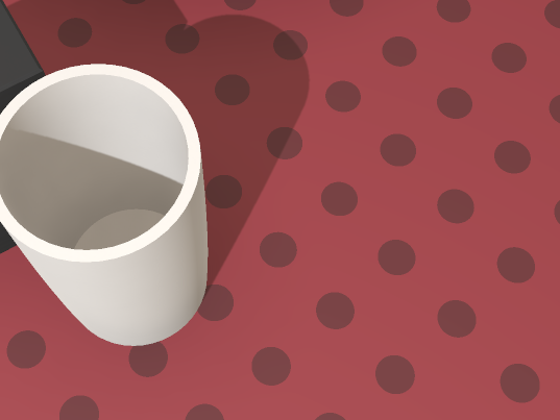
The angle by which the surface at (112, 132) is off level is 89°.
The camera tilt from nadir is 22°.
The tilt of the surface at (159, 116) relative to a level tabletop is 90°.
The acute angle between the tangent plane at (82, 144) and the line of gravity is 1°.
